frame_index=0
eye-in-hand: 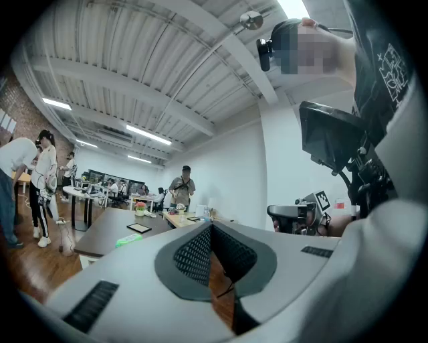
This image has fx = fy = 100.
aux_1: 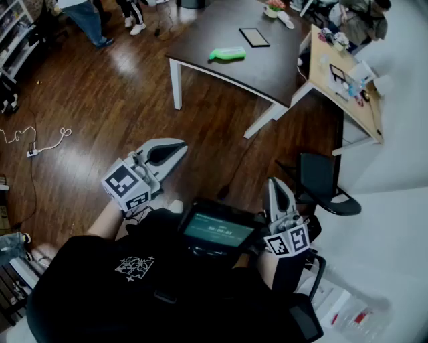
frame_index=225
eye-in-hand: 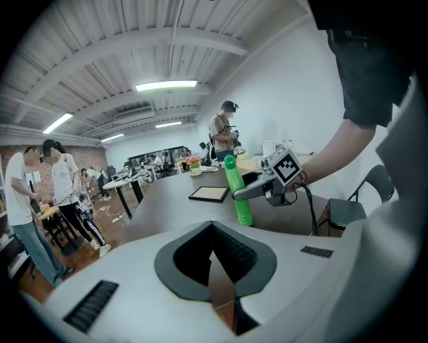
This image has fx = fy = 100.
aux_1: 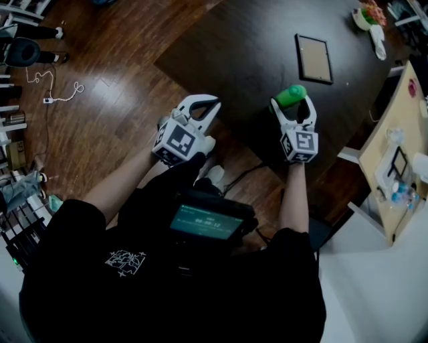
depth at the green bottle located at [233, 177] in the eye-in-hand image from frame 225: 0.26 meters
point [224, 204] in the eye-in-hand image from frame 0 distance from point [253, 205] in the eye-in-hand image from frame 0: 0.63 meters
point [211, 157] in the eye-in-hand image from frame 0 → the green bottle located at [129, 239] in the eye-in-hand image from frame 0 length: 2.38 meters
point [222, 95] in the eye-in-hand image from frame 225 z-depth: 2.57 meters
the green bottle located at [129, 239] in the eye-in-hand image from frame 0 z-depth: 0.48 meters
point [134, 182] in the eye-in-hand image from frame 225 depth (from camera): 1.66 meters
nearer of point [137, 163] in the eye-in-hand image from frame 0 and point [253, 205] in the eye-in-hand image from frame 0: point [253, 205] in the eye-in-hand image from frame 0
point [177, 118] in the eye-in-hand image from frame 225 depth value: 4.93 meters
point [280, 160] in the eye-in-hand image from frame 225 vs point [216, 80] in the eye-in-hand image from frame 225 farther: point [216, 80] in the eye-in-hand image from frame 225
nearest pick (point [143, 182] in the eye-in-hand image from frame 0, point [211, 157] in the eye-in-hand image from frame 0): point [211, 157] in the eye-in-hand image from frame 0
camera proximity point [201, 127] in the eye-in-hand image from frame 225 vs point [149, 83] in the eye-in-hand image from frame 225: point [149, 83] in the eye-in-hand image from frame 225
